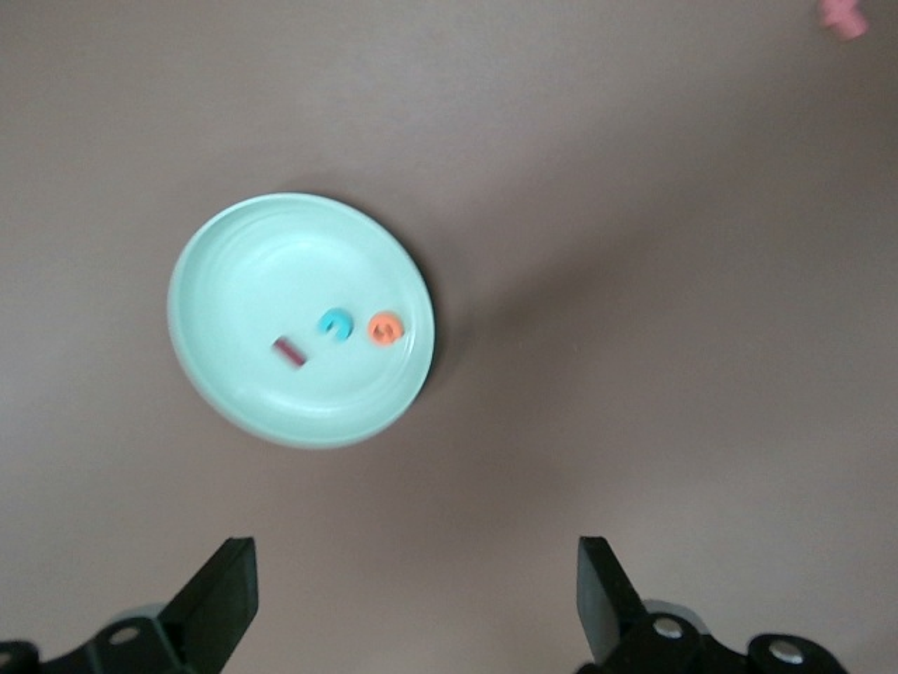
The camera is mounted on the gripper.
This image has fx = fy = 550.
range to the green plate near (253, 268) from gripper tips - 30.3 centimeters
